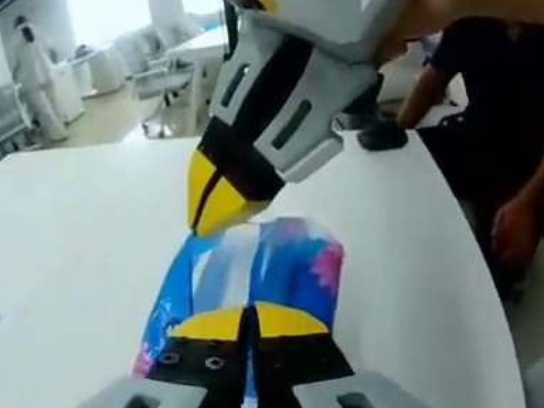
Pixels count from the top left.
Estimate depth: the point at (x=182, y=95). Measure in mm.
2739 mm
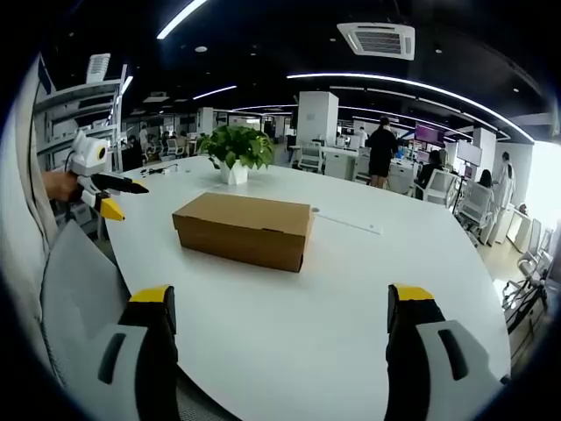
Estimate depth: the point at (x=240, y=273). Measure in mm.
348 mm
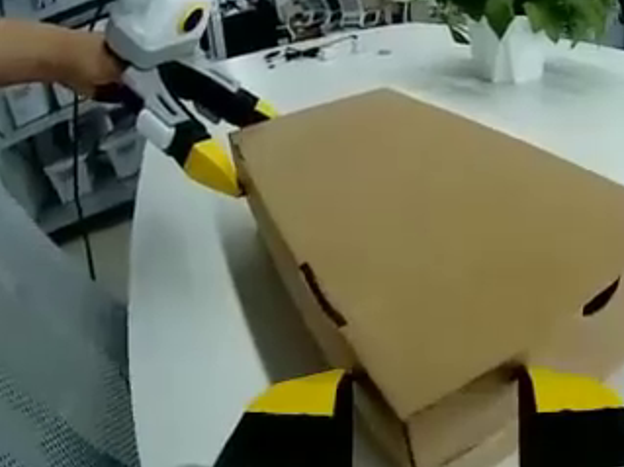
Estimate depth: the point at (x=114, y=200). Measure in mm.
2248 mm
